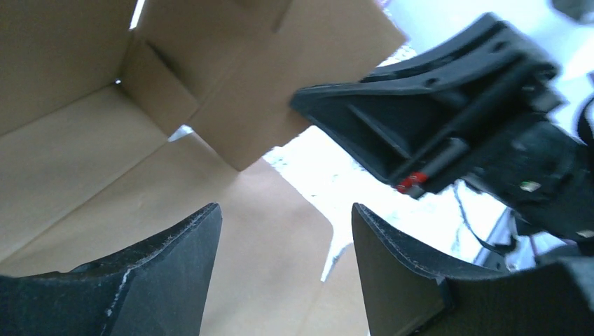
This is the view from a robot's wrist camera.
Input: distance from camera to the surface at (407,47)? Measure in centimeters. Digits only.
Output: 63.4
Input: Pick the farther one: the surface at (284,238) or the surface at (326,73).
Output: surface at (284,238)
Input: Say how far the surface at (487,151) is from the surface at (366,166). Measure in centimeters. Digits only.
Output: 6.7
